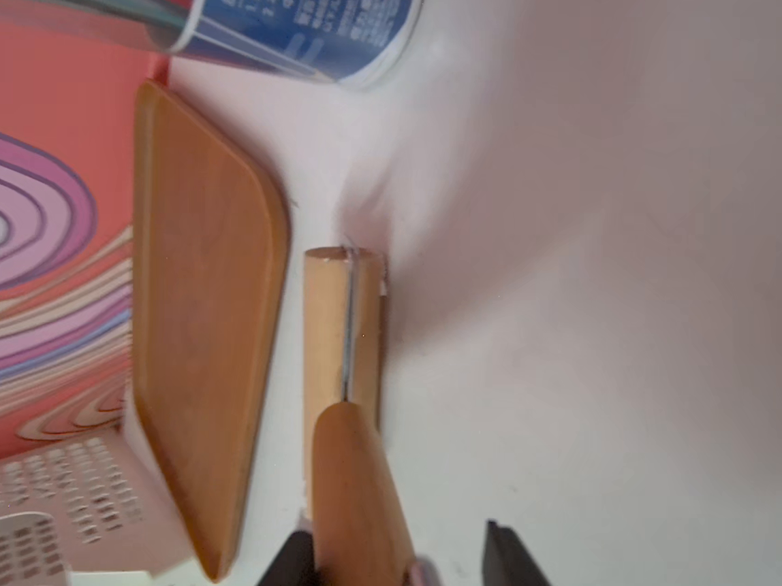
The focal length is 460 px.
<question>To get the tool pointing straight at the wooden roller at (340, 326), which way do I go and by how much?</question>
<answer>left 27 mm, then up 1 mm</answer>
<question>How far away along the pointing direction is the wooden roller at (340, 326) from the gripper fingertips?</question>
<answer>about 86 mm</answer>
